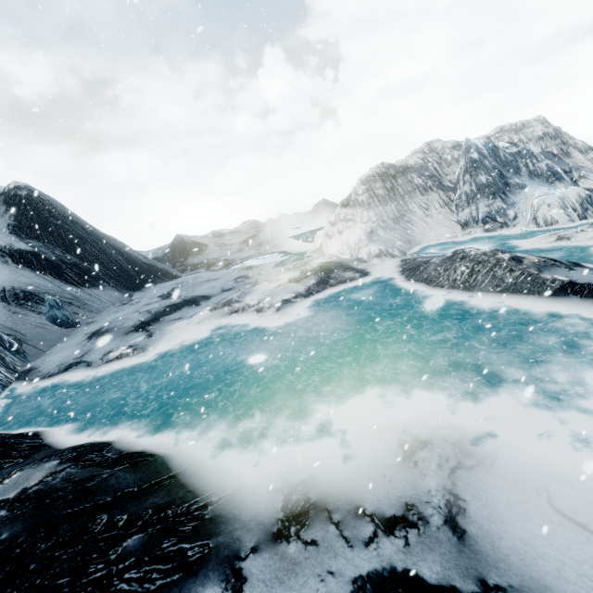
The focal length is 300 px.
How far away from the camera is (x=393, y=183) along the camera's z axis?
66.2 feet

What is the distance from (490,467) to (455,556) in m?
1.42

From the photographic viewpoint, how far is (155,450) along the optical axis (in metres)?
6.03

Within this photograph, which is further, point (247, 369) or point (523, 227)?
point (523, 227)

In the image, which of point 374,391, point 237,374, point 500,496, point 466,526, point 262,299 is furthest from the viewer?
point 262,299

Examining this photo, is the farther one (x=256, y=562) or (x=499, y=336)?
(x=499, y=336)

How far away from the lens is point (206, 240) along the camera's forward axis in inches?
2462

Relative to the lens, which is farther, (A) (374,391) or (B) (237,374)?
(B) (237,374)

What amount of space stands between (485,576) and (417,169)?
938 inches

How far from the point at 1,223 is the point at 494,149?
3454cm

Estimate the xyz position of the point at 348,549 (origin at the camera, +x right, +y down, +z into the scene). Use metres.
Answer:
(0.59, 2.87, 3.36)

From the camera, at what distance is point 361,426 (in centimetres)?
539

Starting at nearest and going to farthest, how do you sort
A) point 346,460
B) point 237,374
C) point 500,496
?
point 500,496
point 346,460
point 237,374

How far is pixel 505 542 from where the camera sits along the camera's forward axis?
3.19 meters

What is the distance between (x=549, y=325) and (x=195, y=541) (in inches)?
331

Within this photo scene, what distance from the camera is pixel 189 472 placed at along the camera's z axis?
525 cm

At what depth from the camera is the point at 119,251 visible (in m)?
25.8

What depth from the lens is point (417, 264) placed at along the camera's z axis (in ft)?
41.9

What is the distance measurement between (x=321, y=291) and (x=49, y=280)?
18006 mm

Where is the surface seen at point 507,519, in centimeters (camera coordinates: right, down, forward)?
(243, 257, 342)

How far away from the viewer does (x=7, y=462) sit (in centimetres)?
625

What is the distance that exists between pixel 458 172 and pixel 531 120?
7675mm

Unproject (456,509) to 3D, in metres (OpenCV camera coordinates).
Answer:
(1.94, 2.57, 3.59)
